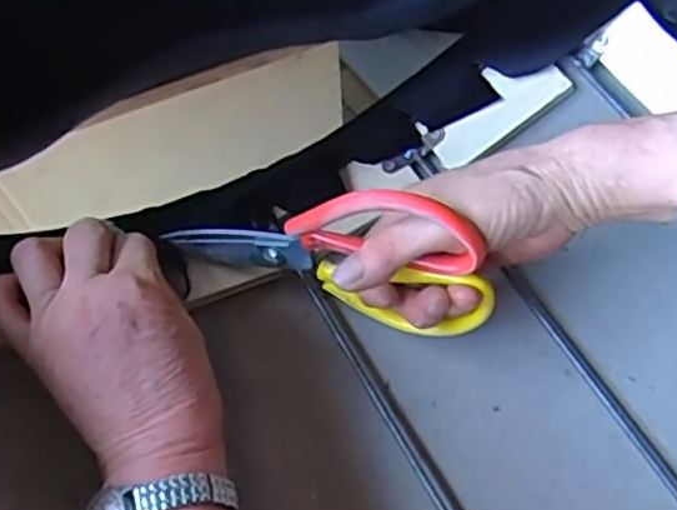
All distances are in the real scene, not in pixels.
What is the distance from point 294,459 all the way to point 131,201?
38.4cm

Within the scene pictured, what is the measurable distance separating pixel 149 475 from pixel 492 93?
331 millimetres

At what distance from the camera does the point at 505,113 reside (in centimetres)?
48.9

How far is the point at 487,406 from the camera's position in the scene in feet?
1.453

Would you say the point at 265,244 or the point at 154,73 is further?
the point at 154,73

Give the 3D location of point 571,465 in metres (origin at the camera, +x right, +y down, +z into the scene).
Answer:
(0.135, 0.122, 0.422)

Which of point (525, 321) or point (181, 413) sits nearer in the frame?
point (181, 413)

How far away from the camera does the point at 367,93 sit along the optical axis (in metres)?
1.102

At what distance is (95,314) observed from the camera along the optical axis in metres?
0.334

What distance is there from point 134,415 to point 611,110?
13.24 inches

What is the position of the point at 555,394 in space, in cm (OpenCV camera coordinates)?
(13.0, 8.4, 43.6)

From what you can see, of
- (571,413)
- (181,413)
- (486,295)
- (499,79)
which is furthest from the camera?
(499,79)

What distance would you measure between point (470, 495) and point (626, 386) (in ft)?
0.369

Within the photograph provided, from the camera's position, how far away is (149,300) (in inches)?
13.41

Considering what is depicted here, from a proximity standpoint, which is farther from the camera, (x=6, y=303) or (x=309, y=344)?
(x=309, y=344)

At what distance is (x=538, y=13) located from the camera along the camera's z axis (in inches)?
19.04

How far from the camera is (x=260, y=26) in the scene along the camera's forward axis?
546 millimetres

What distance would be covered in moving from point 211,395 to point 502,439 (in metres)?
0.183

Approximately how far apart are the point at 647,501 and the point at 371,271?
0.204 m

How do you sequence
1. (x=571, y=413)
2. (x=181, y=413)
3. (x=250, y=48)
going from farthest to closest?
(x=250, y=48) > (x=571, y=413) > (x=181, y=413)

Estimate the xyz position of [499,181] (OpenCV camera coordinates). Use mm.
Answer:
(79, -36, 358)

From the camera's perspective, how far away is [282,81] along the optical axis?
2.337 ft

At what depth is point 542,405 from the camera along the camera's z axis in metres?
0.436
